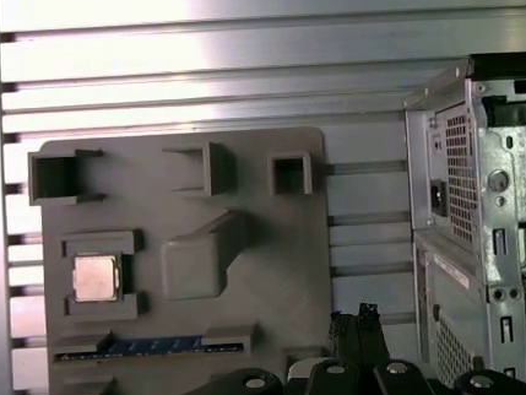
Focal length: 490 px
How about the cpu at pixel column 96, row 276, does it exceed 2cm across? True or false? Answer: true
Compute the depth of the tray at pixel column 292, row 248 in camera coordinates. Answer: 37.5cm
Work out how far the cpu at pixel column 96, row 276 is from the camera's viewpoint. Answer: 35.6cm
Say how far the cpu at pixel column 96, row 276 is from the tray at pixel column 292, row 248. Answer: 14.6cm
